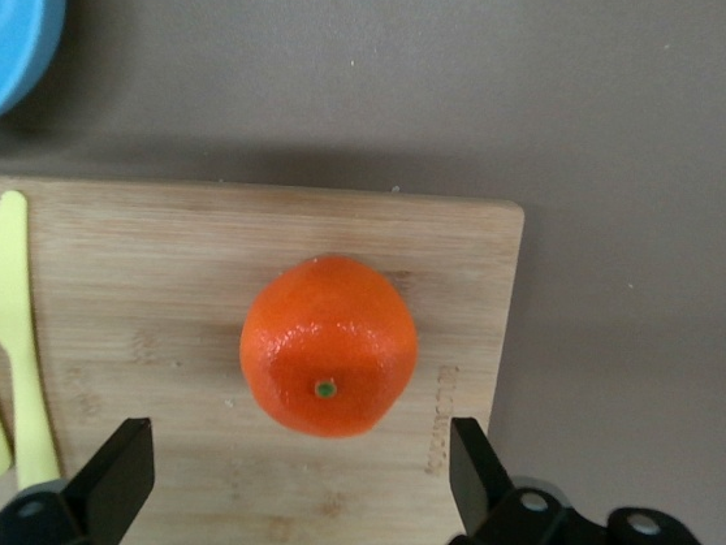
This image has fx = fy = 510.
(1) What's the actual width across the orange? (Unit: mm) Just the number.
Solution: 72
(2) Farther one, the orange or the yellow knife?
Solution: yellow knife
